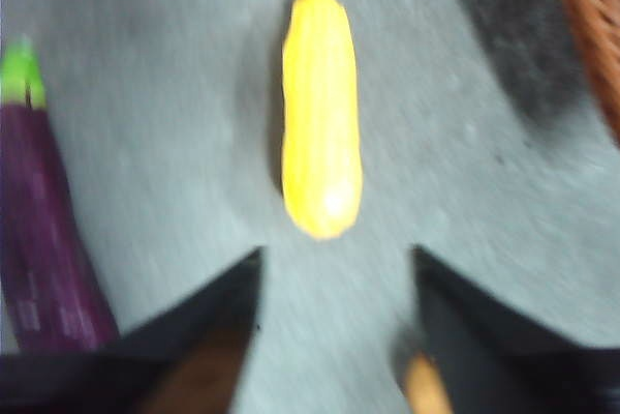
Input: distance left right from fingers to the eggplant? Use a full sentence.
Output: The left-right offset of the eggplant with respect to the end effector is 134mm left.
Input: distance left right from fingers to the basket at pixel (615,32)? Use a full sentence.
Output: The left-right offset of the basket with respect to the end effector is 150mm right.
Input: distance left right from fingers to the yellow vegetable? Use a full sentence.
Output: The left-right offset of the yellow vegetable with respect to the end effector is 9mm left.
Input: if the hand moves 60mm straight ahead, does it still fall short of the yellow vegetable
(yes/no)
Output: yes
Input: Homework: in the wrist camera image, how far above or below the gripper axis is the yellow vegetable? Use a full sentence.
Output: In the wrist camera image, the vertical offset of the yellow vegetable from the gripper's pointing line is 11mm up.
Input: Is the basket higher or lower than the gripper's aim point in the wrist camera, and by what distance? Use a full sentence.
Output: In the wrist view, the vertical jog that puts the tool tip in line with the basket is 50mm up.
Input: Tell me the distance from the viewpoint to the basket. Use a full sentence.
Output: The estimated depth of the basket from the camera is 255mm.
